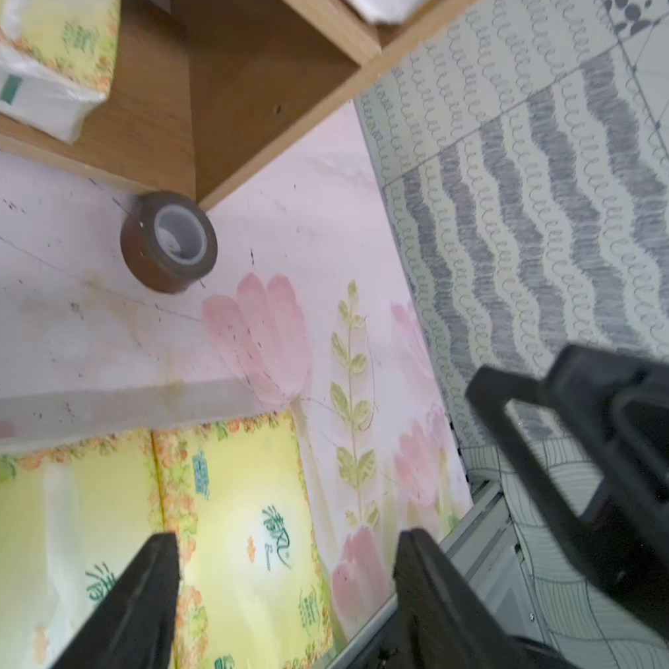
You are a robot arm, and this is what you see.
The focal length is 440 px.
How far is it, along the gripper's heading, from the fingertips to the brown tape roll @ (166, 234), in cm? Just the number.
20.4
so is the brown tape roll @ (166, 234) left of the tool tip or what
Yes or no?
yes
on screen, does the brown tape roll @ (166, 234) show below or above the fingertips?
above
